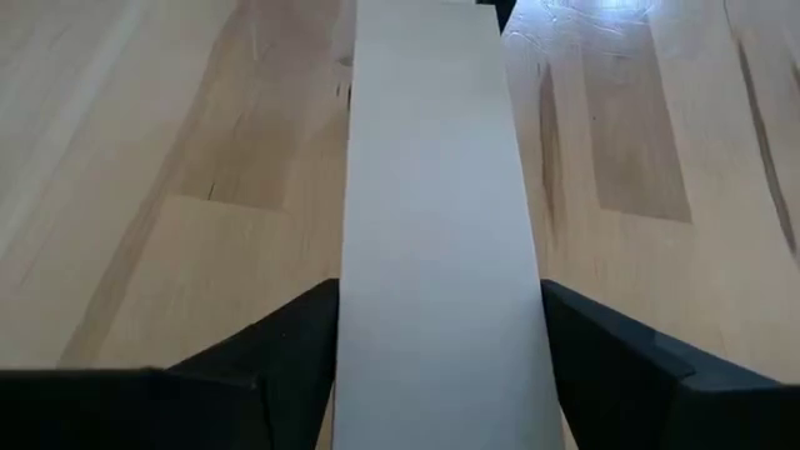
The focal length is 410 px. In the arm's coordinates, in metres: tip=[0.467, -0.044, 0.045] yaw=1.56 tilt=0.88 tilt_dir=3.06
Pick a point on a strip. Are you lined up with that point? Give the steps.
Strip: at (445, 386)
Spot straight below the gripper: (440, 300)
Error right in the image: about -0.001 m
Error up in the image: about -0.023 m
Image right, in the arm's axes = (cos(yaw), sin(yaw)) = (cos(1.56), sin(1.56)) = (0.011, 1.000)
Image up, in the arm's axes = (-sin(yaw), cos(yaw)) = (-1.000, 0.011)
Move = error right * image right + error up * image up = -0.001 * (0.011, 1.000) + (-0.023) * (-1.000, 0.011) = (0.023, -0.001) m
New position = tip + move = (0.467, -0.044) + (0.023, -0.001) = (0.490, -0.045) m
Length of the move = sqrt(0.023^2 + (-0.001)^2) = 0.023 m
Lined up (within 0.02 m)? 0.023 >= 0.02, so no
